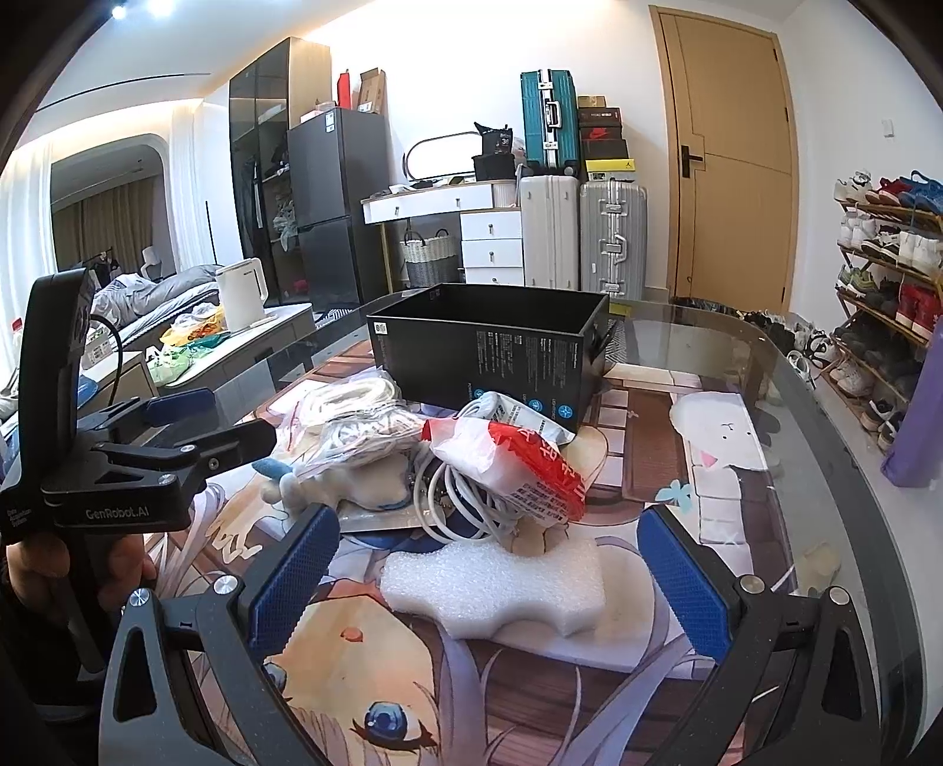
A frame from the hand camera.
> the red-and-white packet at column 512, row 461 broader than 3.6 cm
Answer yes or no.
No.
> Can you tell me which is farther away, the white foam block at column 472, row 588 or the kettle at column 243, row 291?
The kettle.
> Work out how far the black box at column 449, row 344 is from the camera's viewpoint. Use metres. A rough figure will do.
Approx. 0.25 m.
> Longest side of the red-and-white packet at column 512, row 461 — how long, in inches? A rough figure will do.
Approx. 3 in.
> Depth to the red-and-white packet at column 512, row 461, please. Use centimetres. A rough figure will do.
Approx. 12 cm.
